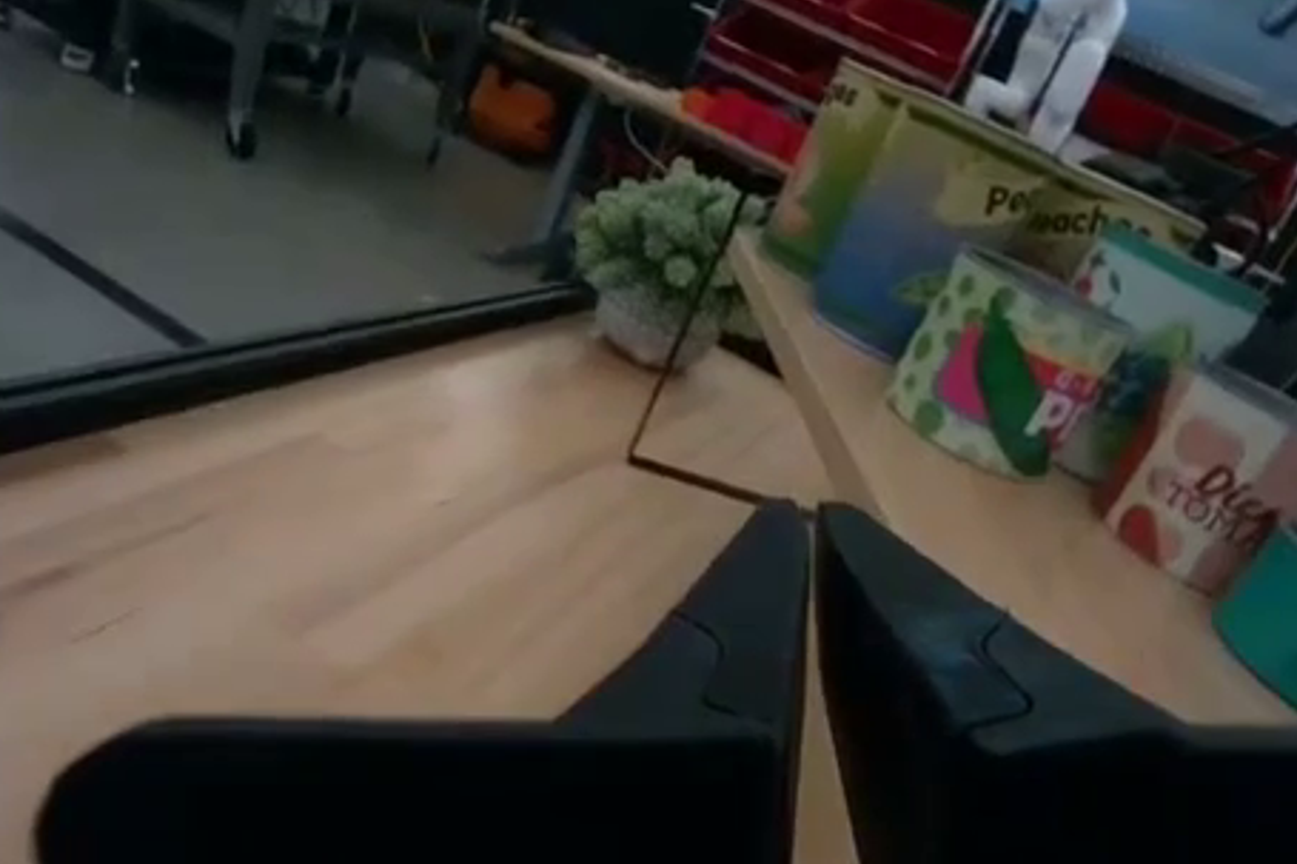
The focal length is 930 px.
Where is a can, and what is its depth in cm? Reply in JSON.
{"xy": [1013, 346], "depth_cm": 28.7}
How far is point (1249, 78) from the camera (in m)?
4.29
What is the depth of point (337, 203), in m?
3.54
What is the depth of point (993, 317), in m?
0.29
